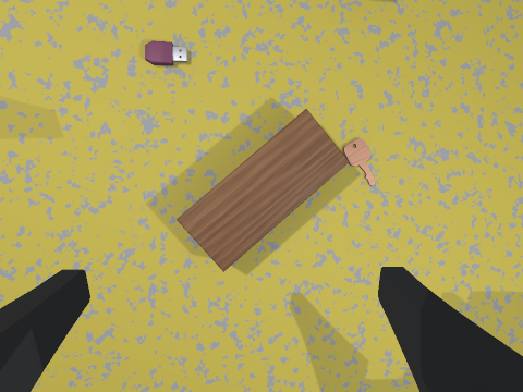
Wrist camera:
(1) Give me the depth of point (x=105, y=122).
a) 41.8 centimeters
b) 28.6 centimeters
Solution: b
(2) i need the depth for the key at (x=360, y=157)
a) 14.4 centimeters
b) 30.8 centimeters
c) 45.1 centimeters
d) 21.1 centimeters
Solution: b
(3) Let me know the depth of the block at (x=263, y=191).
a) 13.3 centimeters
b) 26.3 centimeters
Solution: b
(4) Could you estimate how far point (x=171, y=314) is from the camera?
a) 7.3 centimeters
b) 29.9 centimeters
c) 14.8 centimeters
d) 60.6 centimeters
Solution: b
(5) What distance separates the key at (x=360, y=157) from the USB stick at (x=165, y=53)?
a) 35.3 centimeters
b) 19.4 centimeters
Solution: b
